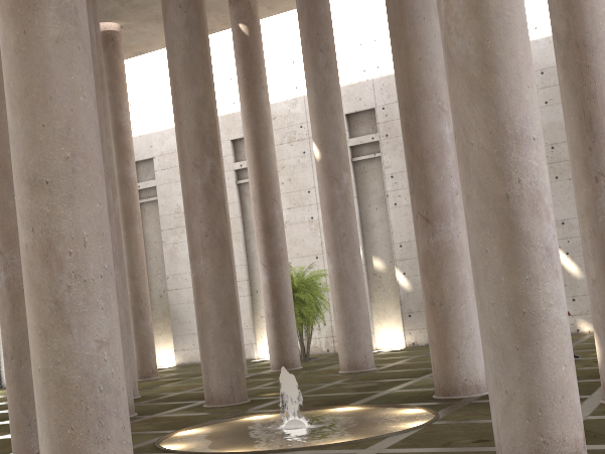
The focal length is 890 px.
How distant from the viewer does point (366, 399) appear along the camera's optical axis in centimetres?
1492

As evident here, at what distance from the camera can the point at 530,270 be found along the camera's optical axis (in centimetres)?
827

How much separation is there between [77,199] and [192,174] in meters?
9.03

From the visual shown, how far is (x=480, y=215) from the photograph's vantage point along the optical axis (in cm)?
846

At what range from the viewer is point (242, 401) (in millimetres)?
16247

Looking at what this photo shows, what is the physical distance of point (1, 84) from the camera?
10855 mm

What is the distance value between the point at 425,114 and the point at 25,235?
8.17 metres

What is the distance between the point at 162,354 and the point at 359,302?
12.5 metres

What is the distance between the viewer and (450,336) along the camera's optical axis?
1394 centimetres

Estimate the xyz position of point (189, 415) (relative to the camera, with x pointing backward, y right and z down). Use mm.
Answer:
(-15201, -1941, 3246)

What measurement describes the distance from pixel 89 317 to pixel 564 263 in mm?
19979

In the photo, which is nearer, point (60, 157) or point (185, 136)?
point (60, 157)

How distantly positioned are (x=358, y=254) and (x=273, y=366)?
4405 mm

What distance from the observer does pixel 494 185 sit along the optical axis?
8.37 meters

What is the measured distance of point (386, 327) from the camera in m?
27.6

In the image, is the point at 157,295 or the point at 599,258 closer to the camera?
the point at 599,258

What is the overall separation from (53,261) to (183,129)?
9.44 m

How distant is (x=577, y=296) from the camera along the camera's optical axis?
25.1m

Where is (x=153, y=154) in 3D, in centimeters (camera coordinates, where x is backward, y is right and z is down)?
(-3121, -525, -256)

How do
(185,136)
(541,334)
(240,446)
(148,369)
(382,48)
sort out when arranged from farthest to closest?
(382,48), (148,369), (185,136), (240,446), (541,334)

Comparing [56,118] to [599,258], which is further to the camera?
[599,258]

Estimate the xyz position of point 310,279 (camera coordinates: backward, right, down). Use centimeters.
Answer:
(-2631, 22, 154)

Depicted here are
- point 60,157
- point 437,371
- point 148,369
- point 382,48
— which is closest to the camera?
point 60,157
